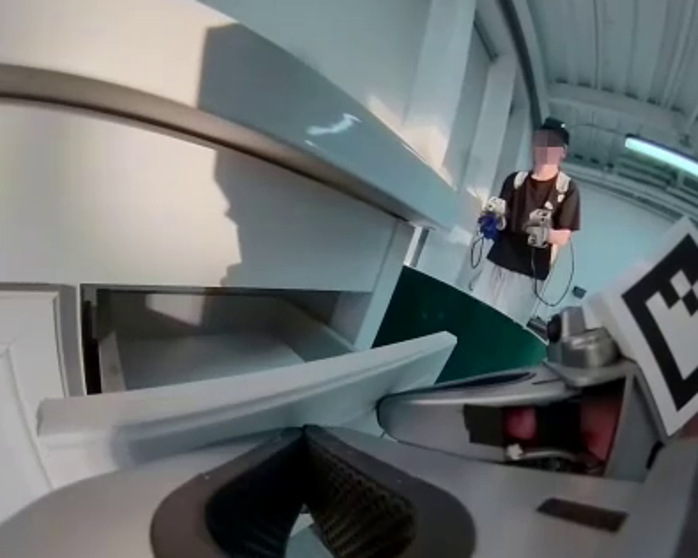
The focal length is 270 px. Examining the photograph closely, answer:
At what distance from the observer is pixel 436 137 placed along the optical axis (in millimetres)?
1220

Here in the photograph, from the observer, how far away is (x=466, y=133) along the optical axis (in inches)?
72.06

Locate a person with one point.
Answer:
(539,222)

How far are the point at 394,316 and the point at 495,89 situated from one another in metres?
2.34

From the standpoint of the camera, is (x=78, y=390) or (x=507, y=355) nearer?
(x=78, y=390)

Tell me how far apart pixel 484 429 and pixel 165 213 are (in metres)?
0.19

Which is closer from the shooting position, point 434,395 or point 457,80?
point 434,395

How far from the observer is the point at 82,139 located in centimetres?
8.1

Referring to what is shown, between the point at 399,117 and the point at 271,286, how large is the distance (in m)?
1.31

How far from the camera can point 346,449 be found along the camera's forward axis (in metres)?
0.09

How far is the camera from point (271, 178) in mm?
170

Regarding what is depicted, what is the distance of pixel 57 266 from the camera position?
0.09 m

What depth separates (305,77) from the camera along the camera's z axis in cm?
12.2

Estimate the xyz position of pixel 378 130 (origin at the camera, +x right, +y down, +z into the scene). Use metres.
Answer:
(0.022, -0.101, 0.174)

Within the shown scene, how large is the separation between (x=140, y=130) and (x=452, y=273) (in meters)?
2.15

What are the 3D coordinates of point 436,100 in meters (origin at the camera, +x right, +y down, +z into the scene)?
(0.441, -0.857, 1.176)

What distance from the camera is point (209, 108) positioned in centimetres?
9.6

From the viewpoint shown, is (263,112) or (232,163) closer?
(263,112)
